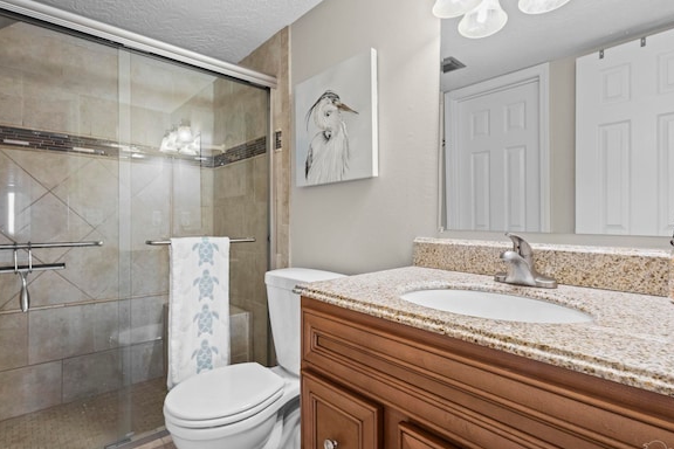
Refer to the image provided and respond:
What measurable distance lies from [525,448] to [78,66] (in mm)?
2260

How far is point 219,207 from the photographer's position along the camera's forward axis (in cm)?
200

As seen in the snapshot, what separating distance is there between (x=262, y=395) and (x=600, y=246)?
1157 mm

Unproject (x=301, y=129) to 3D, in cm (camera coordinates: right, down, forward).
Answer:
(-19, -49, 183)

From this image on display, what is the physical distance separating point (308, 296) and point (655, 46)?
3.40ft

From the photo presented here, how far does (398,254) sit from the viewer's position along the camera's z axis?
1.41 metres

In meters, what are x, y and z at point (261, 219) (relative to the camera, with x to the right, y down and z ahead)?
(-0.46, -0.03, 2.12)

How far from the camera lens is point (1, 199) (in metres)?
1.71

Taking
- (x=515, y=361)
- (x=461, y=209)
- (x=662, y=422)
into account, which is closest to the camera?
(x=662, y=422)

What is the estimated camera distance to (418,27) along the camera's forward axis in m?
1.34

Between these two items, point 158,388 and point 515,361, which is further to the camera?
point 158,388

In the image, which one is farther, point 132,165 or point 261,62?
point 261,62

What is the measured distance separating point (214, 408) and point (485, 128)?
4.27ft

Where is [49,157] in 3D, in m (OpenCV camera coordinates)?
(-1.52, -0.35, 1.84)

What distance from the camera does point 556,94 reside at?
1007 millimetres

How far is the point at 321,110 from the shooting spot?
170 cm

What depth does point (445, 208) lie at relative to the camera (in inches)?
49.9

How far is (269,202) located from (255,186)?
0.42ft

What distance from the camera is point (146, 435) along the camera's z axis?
1634mm

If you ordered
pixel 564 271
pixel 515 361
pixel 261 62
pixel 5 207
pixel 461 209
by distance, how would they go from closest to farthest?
1. pixel 515 361
2. pixel 564 271
3. pixel 461 209
4. pixel 5 207
5. pixel 261 62

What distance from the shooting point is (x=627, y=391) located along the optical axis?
42 centimetres

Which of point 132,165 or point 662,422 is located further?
point 132,165

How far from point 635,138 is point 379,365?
0.83m
